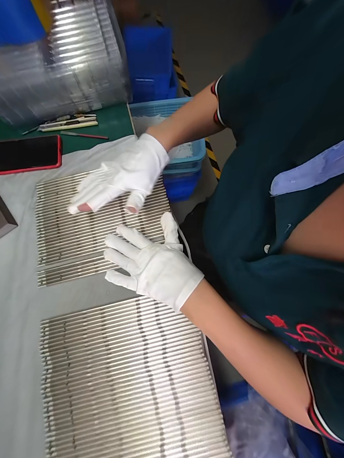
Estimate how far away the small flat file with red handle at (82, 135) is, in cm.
38.8
